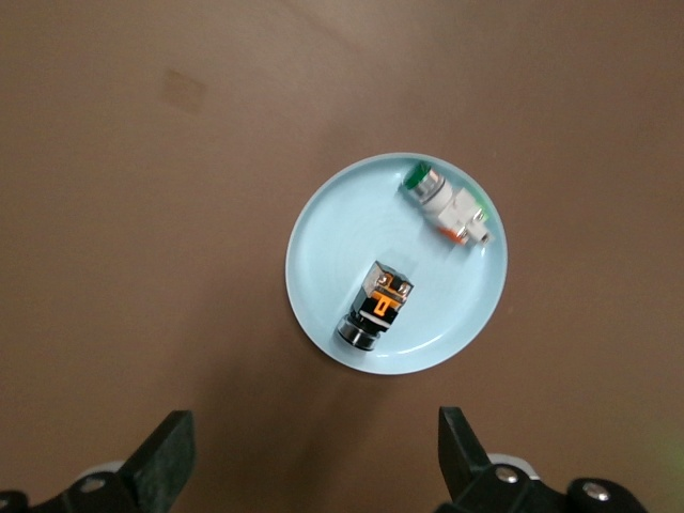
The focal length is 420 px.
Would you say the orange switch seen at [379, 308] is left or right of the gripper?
right
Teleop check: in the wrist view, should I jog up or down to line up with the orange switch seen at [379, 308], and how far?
up: 1.1 centimetres
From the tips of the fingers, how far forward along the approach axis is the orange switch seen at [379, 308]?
16.1 centimetres
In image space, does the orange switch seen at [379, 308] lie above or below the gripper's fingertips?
above
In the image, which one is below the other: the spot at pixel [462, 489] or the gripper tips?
the spot at pixel [462, 489]
